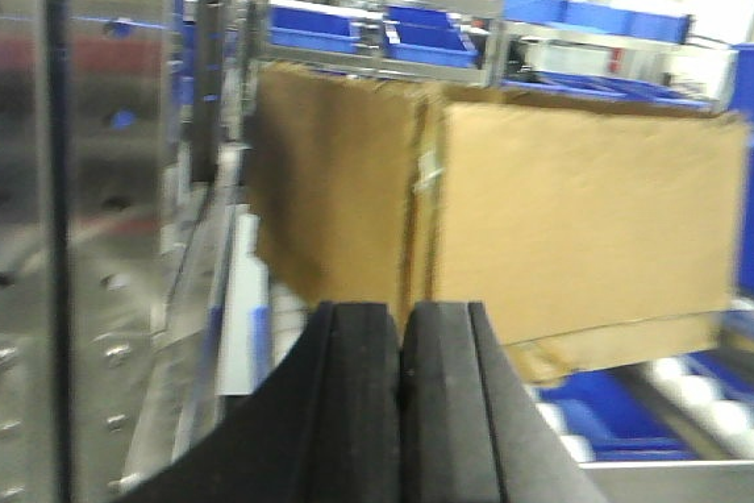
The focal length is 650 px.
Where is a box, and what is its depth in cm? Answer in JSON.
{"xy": [562, 221], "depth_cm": 45.4}
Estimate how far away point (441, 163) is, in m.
0.39
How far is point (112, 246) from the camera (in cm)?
36.0
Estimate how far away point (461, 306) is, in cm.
10.3
